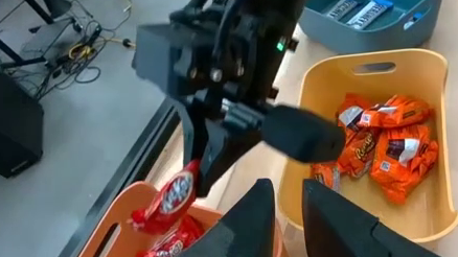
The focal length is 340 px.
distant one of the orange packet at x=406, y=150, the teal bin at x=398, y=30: teal bin
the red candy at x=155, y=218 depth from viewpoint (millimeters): 259
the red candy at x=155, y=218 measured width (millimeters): 26
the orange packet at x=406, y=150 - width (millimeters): 53
